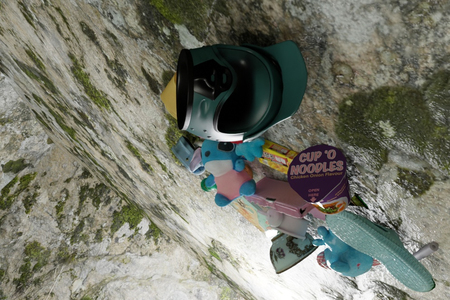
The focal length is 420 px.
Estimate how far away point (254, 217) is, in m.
1.29
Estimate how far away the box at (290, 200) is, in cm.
107.5
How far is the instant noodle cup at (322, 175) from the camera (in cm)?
87.2
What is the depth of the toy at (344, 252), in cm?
105.6
